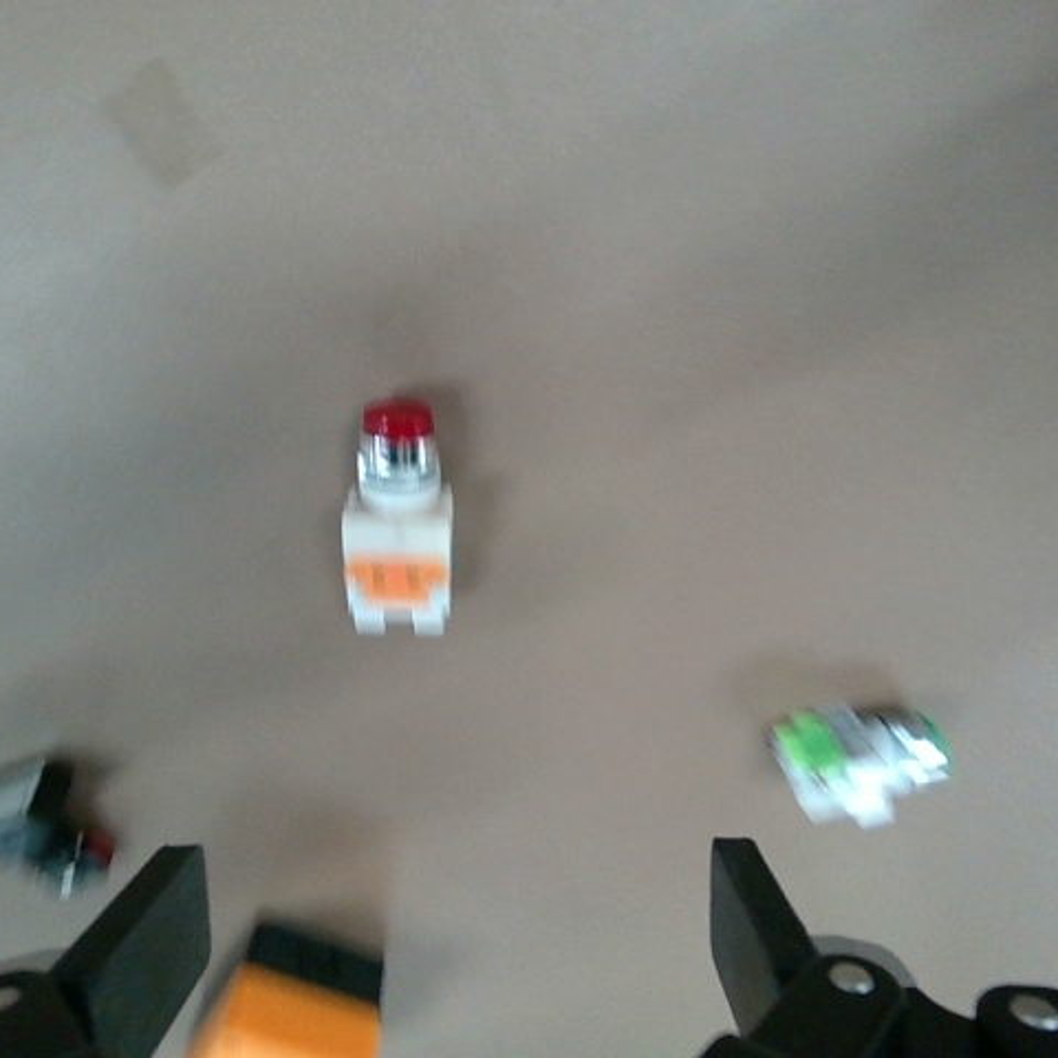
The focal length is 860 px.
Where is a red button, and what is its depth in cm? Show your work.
Position in the image: (400, 521)
Opposite edges: (396, 397), (396, 622)
Apparent span = 622 - 397 = 225 px
Actual span ≈ 8.0 cm
Distance = focal length * actual span / apparent span = 860 * 8.0 / 225 = 30.6 cm
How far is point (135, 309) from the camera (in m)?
0.28
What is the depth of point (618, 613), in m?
0.34
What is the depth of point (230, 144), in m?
0.25
